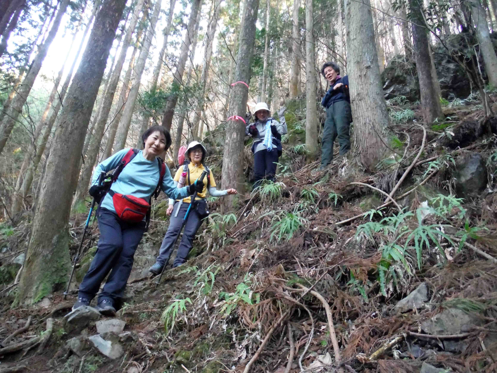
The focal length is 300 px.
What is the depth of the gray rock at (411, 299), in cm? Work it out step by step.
Endpoints: (395, 312), (427, 287)
Physical size ≈ 28.4 cm
Size in pixels = √((427 − 395)² + (312 − 287)²) = 41 px
Distance from the camera = focal length × physical size / size in pixels = 300 × 28.4 / 41 = 207.8 cm
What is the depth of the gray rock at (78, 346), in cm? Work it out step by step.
Endpoints: (66, 346), (89, 346)
Physical size ≈ 19.0 cm
Size in pixels = 89 − 66 = 23 px
Distance from the camera = focal length × physical size / size in pixels = 300 × 19.0 / 23 = 247.8 cm
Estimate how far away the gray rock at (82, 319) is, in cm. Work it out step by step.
Endpoints: (64, 330), (96, 309)
Physical size ≈ 34.9 cm
Size in pixels = √((96 − 64)² + (330 − 309)²) = 38 px
Distance from the camera = focal length × physical size / size in pixels = 300 × 34.9 / 38 = 275.5 cm
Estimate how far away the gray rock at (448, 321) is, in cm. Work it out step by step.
Endpoints: (422, 322), (482, 320)
Physical size ≈ 35.0 cm
Size in pixels = √((482 − 422)² + (322 − 320)²) = 60 px
Distance from the camera = focal length × physical size / size in pixels = 300 × 35.0 / 60 = 175.0 cm
